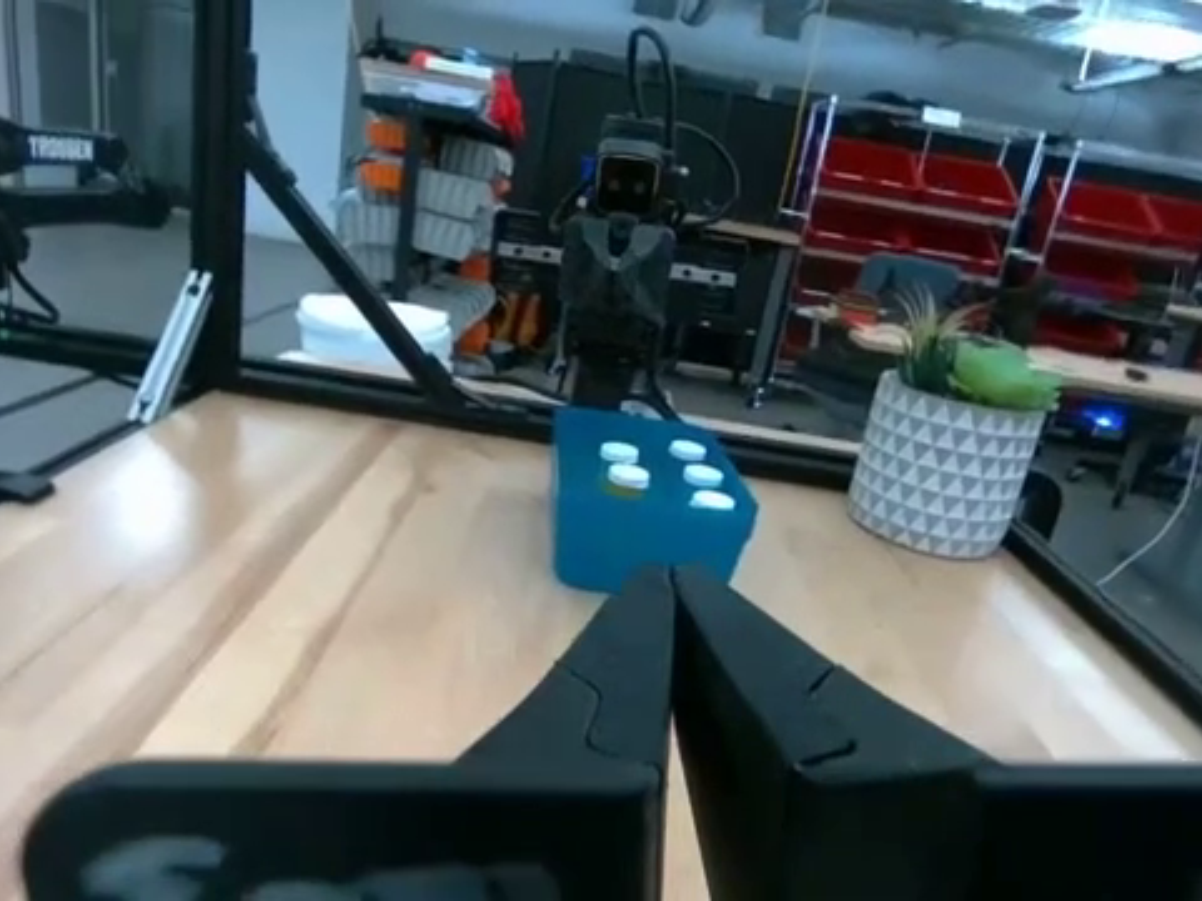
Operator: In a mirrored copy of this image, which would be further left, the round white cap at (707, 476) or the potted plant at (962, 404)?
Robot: The potted plant
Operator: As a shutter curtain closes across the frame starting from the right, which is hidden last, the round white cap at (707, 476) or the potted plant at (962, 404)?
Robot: The round white cap
